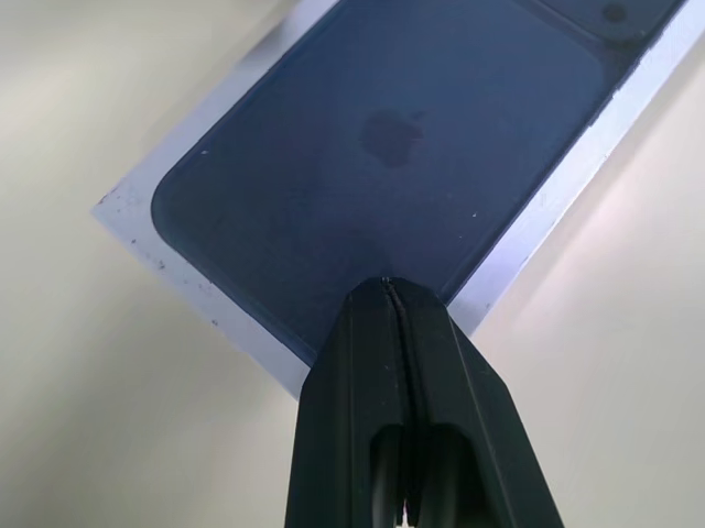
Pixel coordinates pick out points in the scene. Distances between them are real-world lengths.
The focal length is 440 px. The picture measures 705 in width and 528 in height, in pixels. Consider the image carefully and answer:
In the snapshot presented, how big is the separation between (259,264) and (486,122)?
65 millimetres

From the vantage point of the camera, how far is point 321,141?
106mm

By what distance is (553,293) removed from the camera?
0.12 metres

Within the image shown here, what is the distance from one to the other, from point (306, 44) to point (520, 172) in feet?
0.21

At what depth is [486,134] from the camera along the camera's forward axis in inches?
4.15

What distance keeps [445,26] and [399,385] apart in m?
0.10

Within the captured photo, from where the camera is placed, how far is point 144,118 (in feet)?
0.43

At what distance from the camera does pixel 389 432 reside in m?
0.06

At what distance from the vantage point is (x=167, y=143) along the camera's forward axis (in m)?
0.10

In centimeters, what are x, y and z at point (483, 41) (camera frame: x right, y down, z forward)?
(3.6, -5.9, 11.3)

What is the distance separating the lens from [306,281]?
0.10 meters

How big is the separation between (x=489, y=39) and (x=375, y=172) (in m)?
0.05

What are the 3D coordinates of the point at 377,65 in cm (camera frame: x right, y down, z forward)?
(0.8, -5.1, 11.1)

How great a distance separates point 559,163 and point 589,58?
33 millimetres

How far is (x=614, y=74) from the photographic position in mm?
112

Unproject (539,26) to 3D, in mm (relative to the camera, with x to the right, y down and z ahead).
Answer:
(51, -63, 115)

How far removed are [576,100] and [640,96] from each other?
20 mm

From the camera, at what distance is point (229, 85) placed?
110 mm
